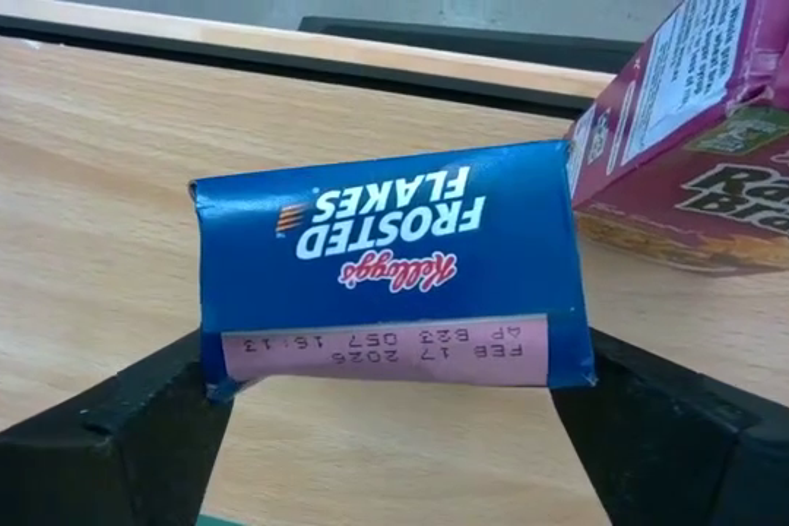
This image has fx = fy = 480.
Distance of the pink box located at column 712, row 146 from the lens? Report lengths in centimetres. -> 9.4
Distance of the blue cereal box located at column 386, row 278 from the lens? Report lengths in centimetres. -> 7.1
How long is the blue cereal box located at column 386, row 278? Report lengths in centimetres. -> 5.8
